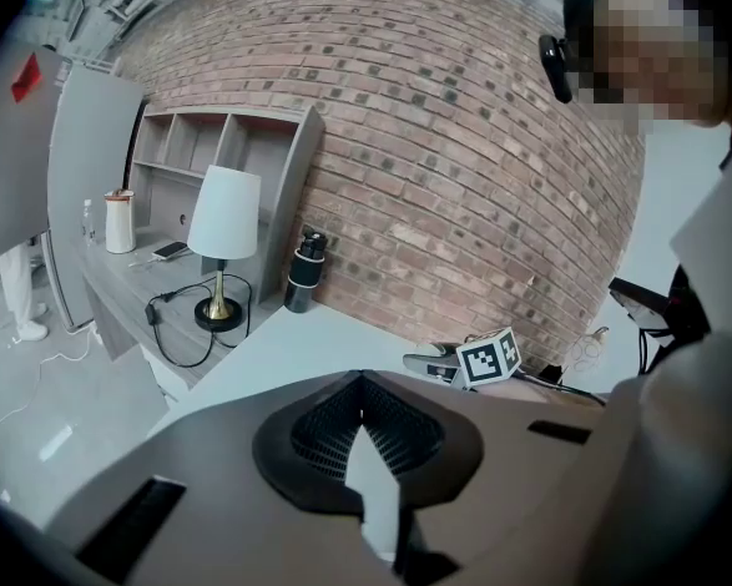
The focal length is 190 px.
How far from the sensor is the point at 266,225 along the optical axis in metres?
0.559

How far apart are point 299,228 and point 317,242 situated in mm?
151

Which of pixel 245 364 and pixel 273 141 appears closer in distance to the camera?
pixel 245 364

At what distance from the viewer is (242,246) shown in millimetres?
339

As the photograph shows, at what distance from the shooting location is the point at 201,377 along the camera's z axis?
28.8 centimetres

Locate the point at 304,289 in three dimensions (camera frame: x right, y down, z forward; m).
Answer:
(-0.179, -0.008, 0.537)

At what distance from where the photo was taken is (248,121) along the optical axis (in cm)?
37.5

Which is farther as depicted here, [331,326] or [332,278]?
[332,278]

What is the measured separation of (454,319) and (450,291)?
0.116m

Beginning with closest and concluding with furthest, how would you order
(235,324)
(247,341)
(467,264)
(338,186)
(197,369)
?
1. (197,369)
2. (247,341)
3. (235,324)
4. (338,186)
5. (467,264)

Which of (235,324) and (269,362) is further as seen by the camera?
(235,324)

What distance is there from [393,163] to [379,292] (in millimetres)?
412

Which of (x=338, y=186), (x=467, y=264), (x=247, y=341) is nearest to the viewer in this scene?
(x=247, y=341)

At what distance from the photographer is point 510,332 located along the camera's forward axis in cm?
25.9

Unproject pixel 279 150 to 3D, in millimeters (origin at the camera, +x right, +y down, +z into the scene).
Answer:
(-270, -450, 468)

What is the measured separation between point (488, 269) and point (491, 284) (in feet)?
0.192

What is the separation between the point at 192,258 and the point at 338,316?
0.638 metres

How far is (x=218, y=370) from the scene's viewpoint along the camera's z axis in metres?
0.305

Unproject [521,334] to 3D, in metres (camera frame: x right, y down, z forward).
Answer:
(0.637, 0.179, 0.646)

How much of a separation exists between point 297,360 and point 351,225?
0.420 metres

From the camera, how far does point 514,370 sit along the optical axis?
24.0cm

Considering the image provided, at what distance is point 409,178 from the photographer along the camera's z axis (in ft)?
1.624

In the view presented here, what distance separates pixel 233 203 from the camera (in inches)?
11.45
